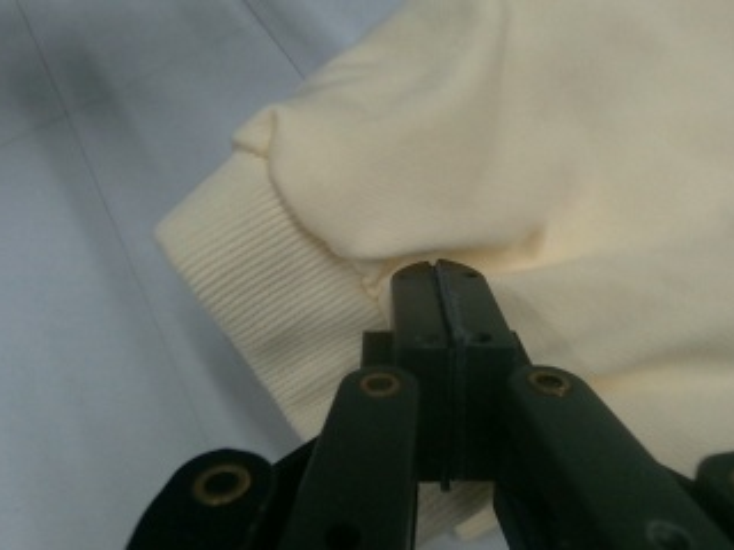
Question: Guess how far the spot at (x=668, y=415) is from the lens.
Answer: Approximately 0.105 meters.

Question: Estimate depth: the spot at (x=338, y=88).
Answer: It's roughly 0.113 meters from the lens.

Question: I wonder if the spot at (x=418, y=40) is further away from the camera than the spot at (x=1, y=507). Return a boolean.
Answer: False

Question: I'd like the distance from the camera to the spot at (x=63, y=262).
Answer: It's about 0.184 meters away.

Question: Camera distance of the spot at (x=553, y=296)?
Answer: The depth is 0.108 meters.

